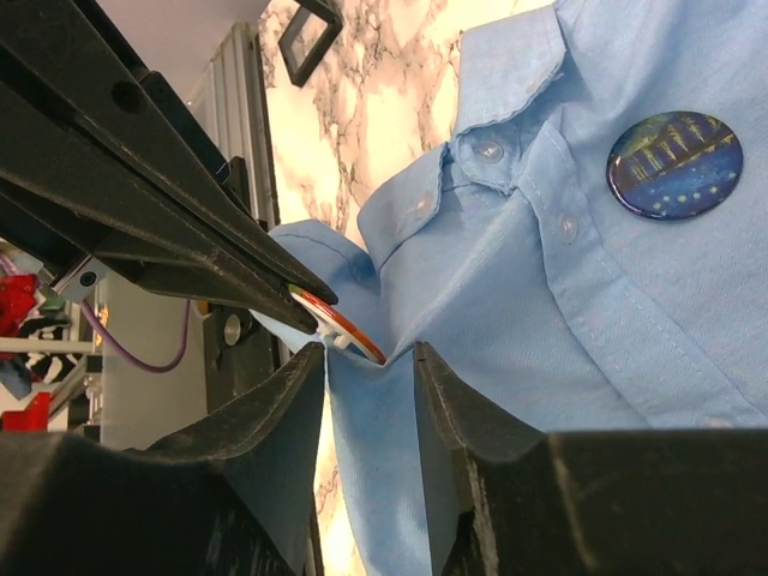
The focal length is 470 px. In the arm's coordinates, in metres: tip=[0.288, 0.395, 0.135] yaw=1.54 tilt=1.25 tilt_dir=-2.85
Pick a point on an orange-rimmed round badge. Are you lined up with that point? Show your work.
Orange-rimmed round badge: pixel (334, 327)
Going straight down, the gripper lands at: (368, 352)
Error right in the image ≈ 0.001 m
Error up in the image ≈ 0.006 m
Image right, in the arm's axes = (cos(yaw), sin(yaw)) = (cos(1.54), sin(1.54)) = (0.031, 1.000)
Image up, in the arm's axes = (-sin(yaw), cos(yaw)) = (-1.000, 0.031)
Move = error right * image right + error up * image up = 0.001 * (0.031, 1.000) + 0.006 * (-1.000, 0.031) = (-0.006, 0.001) m
New position = tip + move = (0.288, 0.395) + (-0.006, 0.001) = (0.282, 0.396) m
Length of the move = sqrt((-0.006)^2 + 0.001^2) = 0.006 m
Lined up (within 0.02 m)? 0.006 < 0.02, so yes
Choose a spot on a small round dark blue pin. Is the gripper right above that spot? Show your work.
Small round dark blue pin: pixel (676, 165)
Going straight down, the gripper lands at: (368, 352)
Error right in the image ≈ 0.078 m
Error up in the image ≈ 0.067 m
Image right, in the arm's axes = (cos(yaw), sin(yaw)) = (cos(1.54), sin(1.54)) = (0.031, 1.000)
Image up, in the arm's axes = (-sin(yaw), cos(yaw)) = (-1.000, 0.031)
Move = error right * image right + error up * image up = 0.078 * (0.031, 1.000) + 0.067 * (-1.000, 0.031) = (-0.065, 0.080) m
New position = tip + move = (0.288, 0.395) + (-0.065, 0.080) = (0.223, 0.475) m
Length of the move = sqrt((-0.065)^2 + 0.080^2) = 0.103 m
Lined up (within 0.02 m)? 0.103 >= 0.02, so no
